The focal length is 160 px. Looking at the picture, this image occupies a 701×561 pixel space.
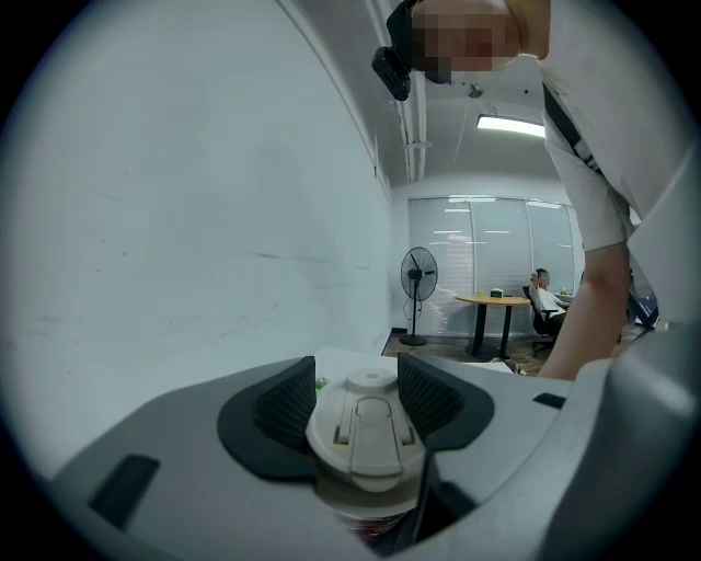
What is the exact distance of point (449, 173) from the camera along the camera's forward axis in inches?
90.78

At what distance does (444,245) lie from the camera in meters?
2.42

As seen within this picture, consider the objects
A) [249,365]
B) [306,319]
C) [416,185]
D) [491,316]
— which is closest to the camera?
[249,365]

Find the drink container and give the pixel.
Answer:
(365,433)

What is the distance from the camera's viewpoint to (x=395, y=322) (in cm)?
261.5

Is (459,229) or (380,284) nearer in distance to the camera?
(380,284)

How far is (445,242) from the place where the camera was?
94.94 inches

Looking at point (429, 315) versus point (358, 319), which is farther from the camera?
point (429, 315)

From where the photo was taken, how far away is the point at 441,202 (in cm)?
240.5

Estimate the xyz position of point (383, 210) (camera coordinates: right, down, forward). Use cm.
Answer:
(36.3, -74.2, 174.7)

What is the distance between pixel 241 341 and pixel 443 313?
9.063 ft

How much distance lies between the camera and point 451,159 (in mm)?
2240

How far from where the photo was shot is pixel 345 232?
0.82 meters

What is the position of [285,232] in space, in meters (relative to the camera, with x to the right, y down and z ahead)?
(-0.189, -0.128, 0.446)

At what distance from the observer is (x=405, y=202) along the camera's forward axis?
2.56 metres

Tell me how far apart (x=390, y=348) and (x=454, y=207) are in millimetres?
2449

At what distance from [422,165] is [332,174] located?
2.06 metres

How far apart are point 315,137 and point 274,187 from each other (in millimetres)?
359
